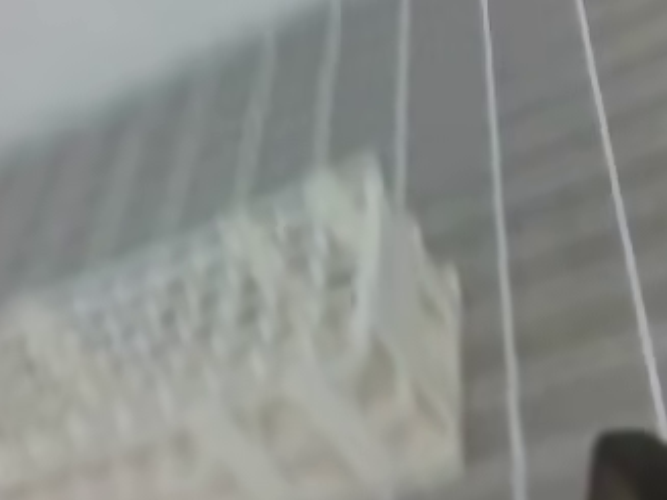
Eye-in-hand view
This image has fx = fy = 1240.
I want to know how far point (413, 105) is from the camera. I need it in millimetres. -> Looks like 632 millimetres.
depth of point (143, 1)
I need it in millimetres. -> Estimated at 813 millimetres.
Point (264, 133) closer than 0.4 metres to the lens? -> no
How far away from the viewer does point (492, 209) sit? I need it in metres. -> About 0.533 metres.
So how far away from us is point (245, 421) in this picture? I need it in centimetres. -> It's 41.6 centimetres away.
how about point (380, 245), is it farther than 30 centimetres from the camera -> yes
